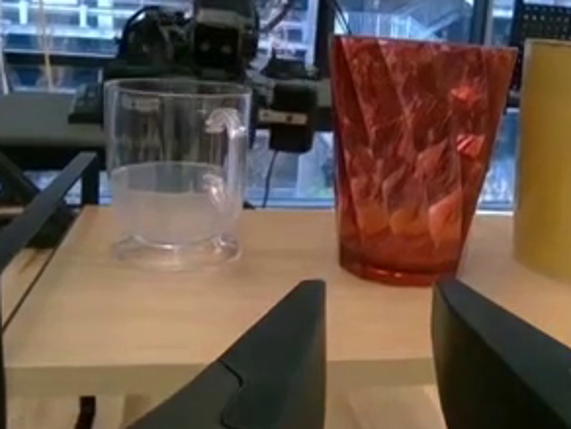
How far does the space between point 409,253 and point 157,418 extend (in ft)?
0.795

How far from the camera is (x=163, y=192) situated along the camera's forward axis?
292 mm

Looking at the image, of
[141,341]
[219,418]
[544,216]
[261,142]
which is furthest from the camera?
[261,142]

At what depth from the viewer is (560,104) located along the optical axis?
29.7cm

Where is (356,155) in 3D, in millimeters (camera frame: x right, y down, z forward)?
(33, -27, 292)

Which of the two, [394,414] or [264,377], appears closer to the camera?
[264,377]

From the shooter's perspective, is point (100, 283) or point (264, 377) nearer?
point (264, 377)

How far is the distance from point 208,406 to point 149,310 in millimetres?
203

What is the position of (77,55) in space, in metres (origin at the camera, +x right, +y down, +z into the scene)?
(-1.172, -0.899, 3.644)

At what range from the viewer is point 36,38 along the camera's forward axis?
3.584 meters

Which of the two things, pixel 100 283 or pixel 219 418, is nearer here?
pixel 219 418

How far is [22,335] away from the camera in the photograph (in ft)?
0.772

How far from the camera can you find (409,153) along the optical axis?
0.908 ft

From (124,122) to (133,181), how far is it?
2.7 cm

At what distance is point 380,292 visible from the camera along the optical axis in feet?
0.955

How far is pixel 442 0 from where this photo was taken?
3757 millimetres

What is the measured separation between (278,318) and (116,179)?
230 mm

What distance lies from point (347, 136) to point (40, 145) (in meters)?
0.884

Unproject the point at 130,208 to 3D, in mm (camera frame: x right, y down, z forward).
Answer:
(-72, -3, 301)

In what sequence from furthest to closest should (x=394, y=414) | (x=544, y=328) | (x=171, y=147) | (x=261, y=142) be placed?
(x=261, y=142)
(x=394, y=414)
(x=171, y=147)
(x=544, y=328)

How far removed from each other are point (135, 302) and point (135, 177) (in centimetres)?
6.0

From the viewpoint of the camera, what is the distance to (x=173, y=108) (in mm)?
277

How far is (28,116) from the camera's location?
4.097ft
